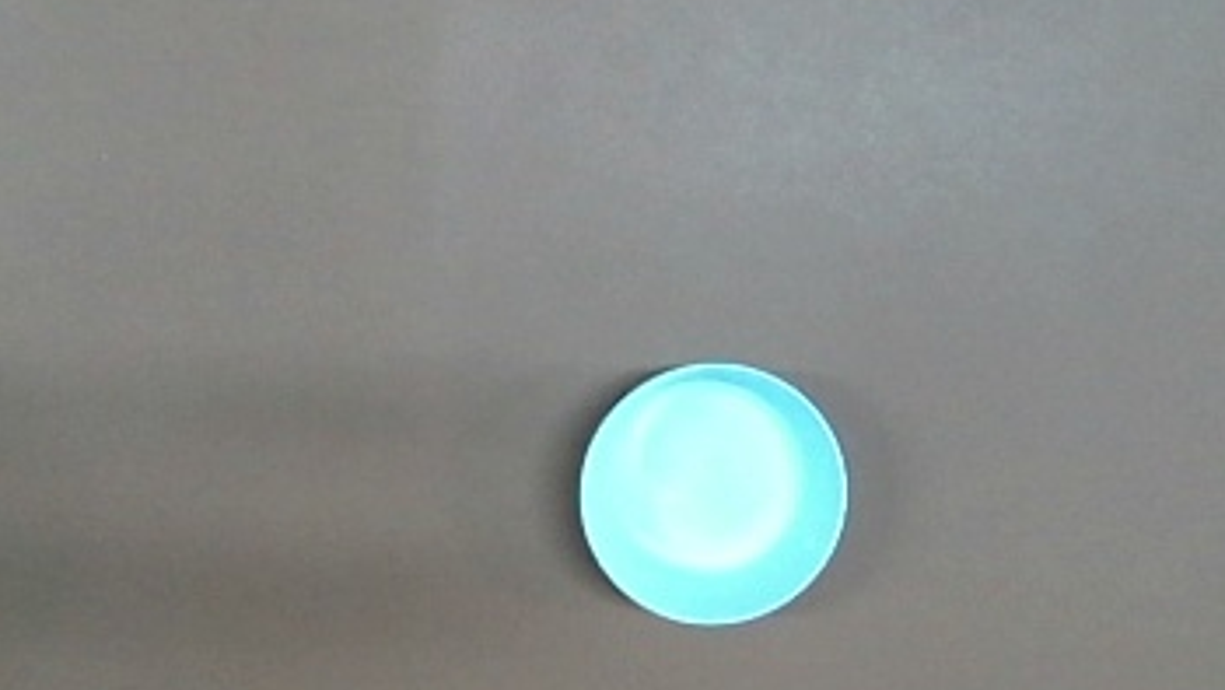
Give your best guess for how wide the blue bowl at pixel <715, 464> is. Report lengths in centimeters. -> 12.2 centimeters
